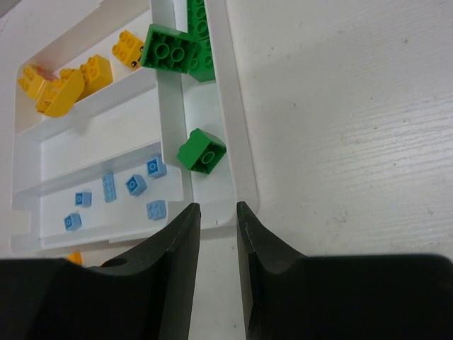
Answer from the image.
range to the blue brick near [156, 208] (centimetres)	26.8
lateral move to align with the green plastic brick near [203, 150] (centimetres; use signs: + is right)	-1.4
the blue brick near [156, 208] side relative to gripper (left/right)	left
